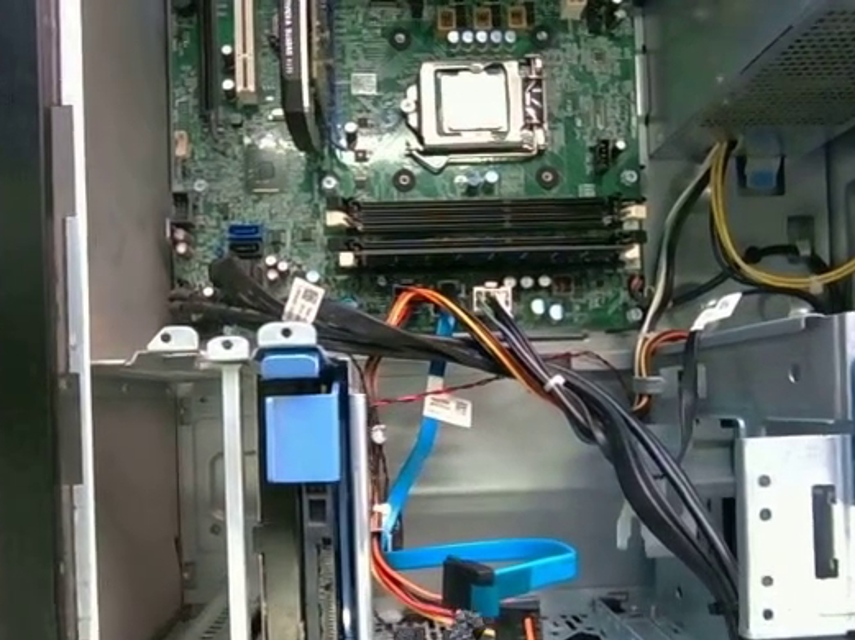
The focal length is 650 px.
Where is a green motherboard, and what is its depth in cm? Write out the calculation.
Location: (468, 164)
Endpoints: (173, 166), (639, 166)
Size in pixels = 639 − 173 = 466 px
True size ≈ 24.2 cm
Distance = focal length × true size / size in pixels = 650 × 24.2 / 466 = 33.8 cm
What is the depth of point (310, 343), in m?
0.193
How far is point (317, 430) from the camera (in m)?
0.196
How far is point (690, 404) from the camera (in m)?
0.271
